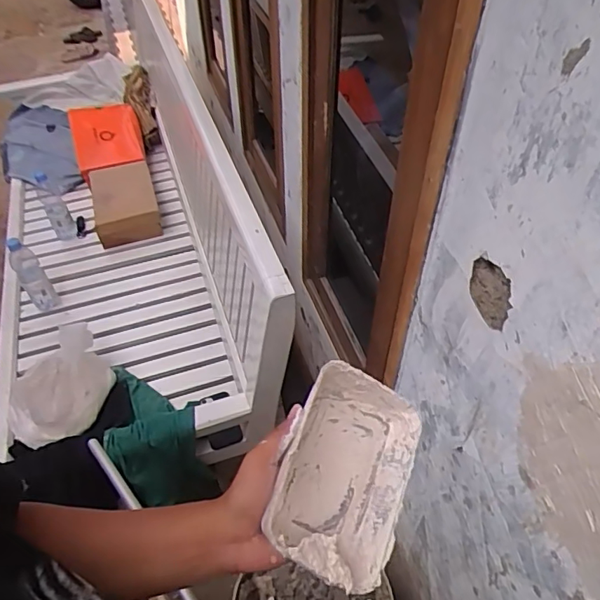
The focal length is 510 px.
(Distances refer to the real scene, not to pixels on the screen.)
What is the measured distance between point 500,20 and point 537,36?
47mm

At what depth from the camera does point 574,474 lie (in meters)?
0.47

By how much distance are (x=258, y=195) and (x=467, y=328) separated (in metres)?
1.25

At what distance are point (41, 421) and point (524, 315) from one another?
3.517 feet

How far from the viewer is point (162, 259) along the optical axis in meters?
1.66

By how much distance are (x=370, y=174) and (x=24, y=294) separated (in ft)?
3.72

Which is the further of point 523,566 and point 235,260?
point 235,260

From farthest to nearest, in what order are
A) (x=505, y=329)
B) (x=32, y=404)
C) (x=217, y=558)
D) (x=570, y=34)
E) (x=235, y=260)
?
1. (x=235, y=260)
2. (x=32, y=404)
3. (x=505, y=329)
4. (x=217, y=558)
5. (x=570, y=34)

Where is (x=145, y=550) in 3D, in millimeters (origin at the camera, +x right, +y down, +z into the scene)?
(-130, 211, 429)

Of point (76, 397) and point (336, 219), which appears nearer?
point (76, 397)

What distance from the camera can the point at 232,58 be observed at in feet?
5.90

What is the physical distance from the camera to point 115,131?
6.425 feet

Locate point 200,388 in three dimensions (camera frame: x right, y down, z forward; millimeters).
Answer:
(-255, 228, 1313)

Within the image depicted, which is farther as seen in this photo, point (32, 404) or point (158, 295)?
point (158, 295)

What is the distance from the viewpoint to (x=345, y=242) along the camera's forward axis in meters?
1.88

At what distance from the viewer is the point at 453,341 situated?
2.065 feet

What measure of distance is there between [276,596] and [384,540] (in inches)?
26.90

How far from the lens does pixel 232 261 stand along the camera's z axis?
1746 mm

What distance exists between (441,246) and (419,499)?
48.9 centimetres

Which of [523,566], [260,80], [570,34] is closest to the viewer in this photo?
[570,34]

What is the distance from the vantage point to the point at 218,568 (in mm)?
423

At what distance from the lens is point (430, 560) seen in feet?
2.95

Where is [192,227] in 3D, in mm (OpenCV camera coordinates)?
(-364, -245, 1723)
